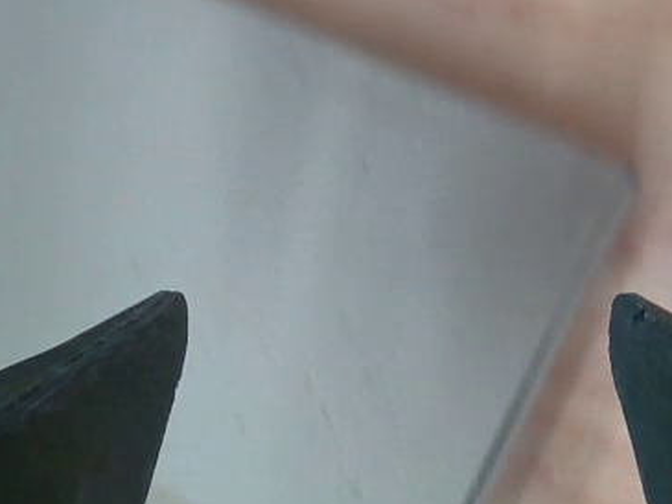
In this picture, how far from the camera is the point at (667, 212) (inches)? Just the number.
10.6
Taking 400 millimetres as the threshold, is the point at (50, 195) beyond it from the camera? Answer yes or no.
No
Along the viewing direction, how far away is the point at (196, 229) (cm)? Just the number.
26.6
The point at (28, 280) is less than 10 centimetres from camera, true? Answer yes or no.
No
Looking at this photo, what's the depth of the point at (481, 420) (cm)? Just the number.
24.3
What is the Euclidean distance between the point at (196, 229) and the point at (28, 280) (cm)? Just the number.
7.8
